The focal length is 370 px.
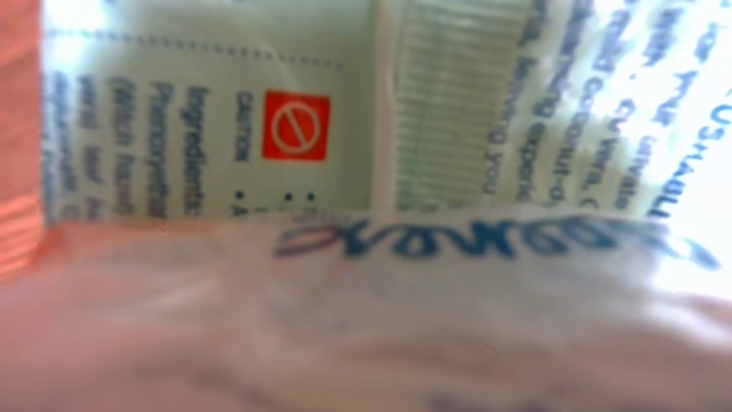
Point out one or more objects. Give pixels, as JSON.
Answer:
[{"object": "packet", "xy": [342, 136]}]

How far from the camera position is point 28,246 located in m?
0.20
